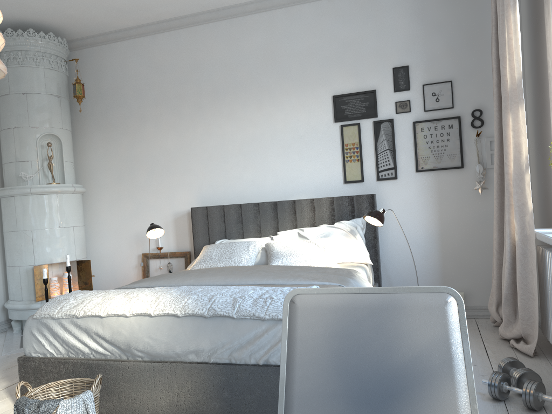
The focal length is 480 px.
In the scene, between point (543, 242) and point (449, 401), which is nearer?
point (449, 401)

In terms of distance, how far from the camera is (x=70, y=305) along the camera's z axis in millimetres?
2458

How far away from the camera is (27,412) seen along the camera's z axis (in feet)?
5.99

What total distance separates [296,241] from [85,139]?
2.65 m

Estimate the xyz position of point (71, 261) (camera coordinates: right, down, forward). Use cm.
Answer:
(-190, 42, 445)

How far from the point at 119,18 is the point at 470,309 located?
3.97m

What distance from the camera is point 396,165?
3968 mm

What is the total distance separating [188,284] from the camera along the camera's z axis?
3.00 metres

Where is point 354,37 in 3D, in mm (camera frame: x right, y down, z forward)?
(669, -1510, 4047)

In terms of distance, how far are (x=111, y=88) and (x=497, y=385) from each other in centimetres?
426

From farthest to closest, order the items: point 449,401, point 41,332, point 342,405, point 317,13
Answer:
point 317,13
point 41,332
point 342,405
point 449,401

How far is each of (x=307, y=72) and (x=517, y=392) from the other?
2.98 meters

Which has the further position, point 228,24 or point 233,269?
point 228,24

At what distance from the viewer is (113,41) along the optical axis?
4762 millimetres

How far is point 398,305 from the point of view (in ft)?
3.60

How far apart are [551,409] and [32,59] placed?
15.3 feet

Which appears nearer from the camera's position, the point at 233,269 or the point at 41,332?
the point at 41,332

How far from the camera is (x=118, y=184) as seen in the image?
4.83 metres

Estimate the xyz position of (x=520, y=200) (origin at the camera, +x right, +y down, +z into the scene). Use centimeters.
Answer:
(145, -9, 283)

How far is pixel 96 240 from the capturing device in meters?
4.94

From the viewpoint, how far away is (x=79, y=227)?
457cm

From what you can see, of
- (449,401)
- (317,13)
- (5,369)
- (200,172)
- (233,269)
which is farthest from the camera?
(200,172)

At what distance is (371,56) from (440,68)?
563 millimetres
